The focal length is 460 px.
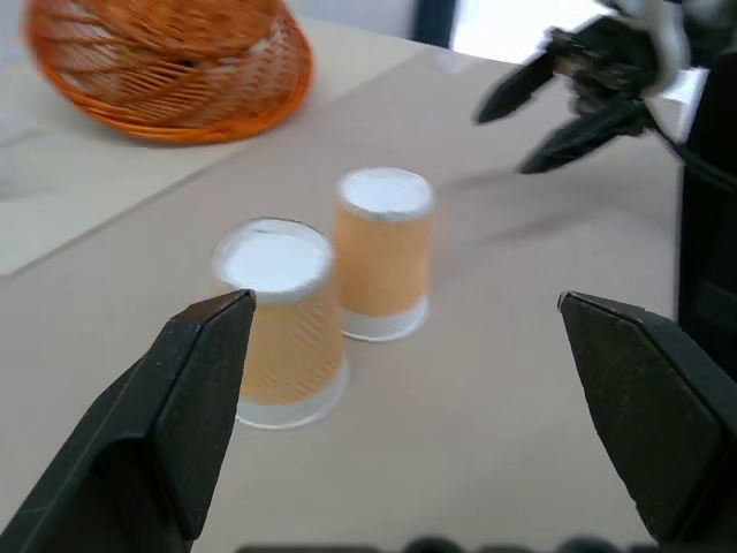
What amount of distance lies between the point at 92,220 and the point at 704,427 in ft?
1.223

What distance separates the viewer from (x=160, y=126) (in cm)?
40.6

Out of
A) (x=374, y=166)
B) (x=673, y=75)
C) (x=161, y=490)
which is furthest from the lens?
(x=374, y=166)

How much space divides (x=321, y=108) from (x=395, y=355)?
345mm

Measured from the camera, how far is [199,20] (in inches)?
16.34

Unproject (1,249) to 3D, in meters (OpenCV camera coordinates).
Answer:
(-0.247, -0.019, 0.301)

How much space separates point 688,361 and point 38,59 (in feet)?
1.659

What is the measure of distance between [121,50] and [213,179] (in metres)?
0.138

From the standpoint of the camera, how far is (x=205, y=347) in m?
0.073

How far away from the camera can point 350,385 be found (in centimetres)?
24.4

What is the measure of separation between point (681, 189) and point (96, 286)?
0.509 meters

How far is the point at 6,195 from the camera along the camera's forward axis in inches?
13.57

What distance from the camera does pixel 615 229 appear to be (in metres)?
0.372

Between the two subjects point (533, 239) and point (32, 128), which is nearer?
point (533, 239)

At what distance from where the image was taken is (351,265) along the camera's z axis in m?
0.240

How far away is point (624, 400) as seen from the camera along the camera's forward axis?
0.257ft

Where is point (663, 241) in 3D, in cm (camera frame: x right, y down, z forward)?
(23.8, -2.9, 36.6)

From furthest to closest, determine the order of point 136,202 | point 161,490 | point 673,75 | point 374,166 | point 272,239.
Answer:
point 374,166, point 136,202, point 673,75, point 272,239, point 161,490

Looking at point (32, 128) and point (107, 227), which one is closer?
point (107, 227)

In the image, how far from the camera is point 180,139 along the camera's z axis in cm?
40.9

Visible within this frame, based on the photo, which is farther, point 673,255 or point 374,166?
point 374,166

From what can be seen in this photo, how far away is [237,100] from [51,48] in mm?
158

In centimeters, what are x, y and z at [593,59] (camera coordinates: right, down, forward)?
(14.8, -14.4, 29.8)
